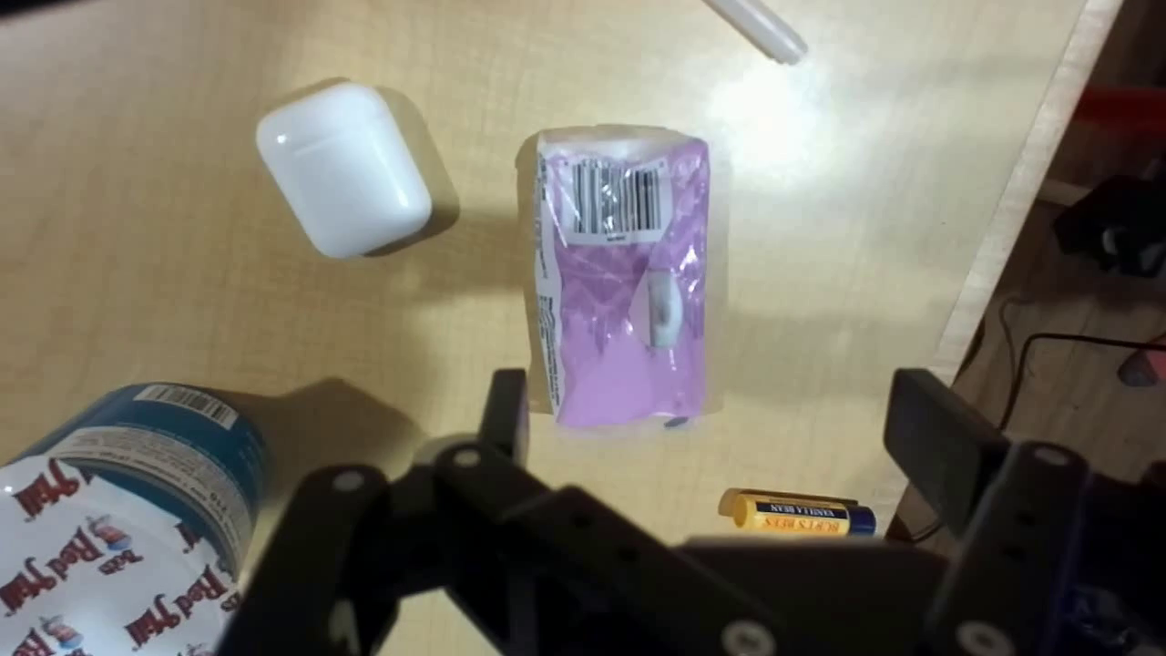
[INFO] the purple packet at (628, 292) width, estimated: 65mm
[INFO] est. length of the purple packet at (628, 292): 114mm
[INFO] sensor-to-purple packet at (628, 292) distance: 250mm
